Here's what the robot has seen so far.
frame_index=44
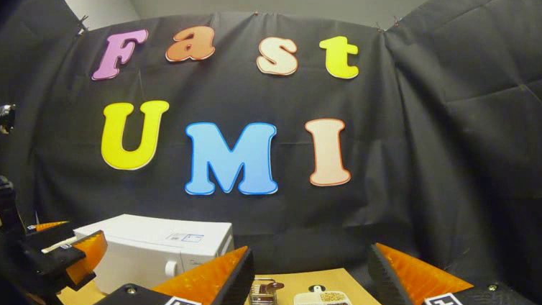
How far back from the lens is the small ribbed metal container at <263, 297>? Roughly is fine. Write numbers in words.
forty-six centimetres
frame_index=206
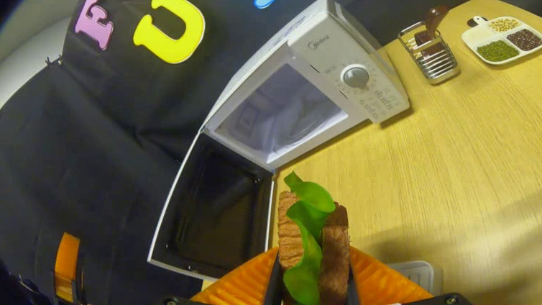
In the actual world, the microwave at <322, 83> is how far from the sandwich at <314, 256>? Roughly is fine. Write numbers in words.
thirty-three centimetres
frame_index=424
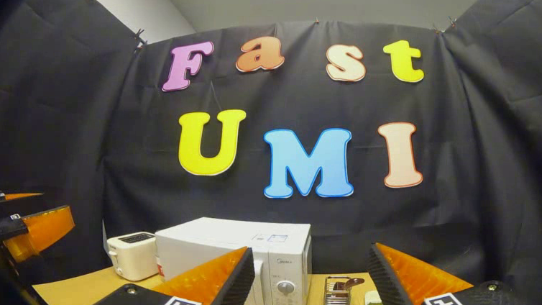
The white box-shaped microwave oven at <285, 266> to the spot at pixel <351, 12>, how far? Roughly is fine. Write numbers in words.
two hundred seventy-two centimetres
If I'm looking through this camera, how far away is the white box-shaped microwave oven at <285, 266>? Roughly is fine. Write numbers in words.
forty-six centimetres
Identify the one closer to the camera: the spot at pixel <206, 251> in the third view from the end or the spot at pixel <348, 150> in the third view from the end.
the spot at pixel <206, 251> in the third view from the end
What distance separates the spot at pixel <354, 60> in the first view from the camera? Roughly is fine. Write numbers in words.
ninety-eight centimetres
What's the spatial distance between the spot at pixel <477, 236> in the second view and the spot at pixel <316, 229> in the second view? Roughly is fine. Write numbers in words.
twenty-one centimetres
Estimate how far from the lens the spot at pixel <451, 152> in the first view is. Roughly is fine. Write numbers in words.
sixty-four centimetres
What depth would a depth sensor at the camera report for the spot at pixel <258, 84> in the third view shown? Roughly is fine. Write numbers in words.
ninety-nine centimetres
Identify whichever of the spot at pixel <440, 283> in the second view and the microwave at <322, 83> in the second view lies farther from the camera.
the microwave at <322, 83> in the second view
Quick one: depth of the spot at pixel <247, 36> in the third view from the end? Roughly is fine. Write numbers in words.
ninety-six centimetres
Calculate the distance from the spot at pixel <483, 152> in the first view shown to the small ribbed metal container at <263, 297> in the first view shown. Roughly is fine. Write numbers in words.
eighty centimetres
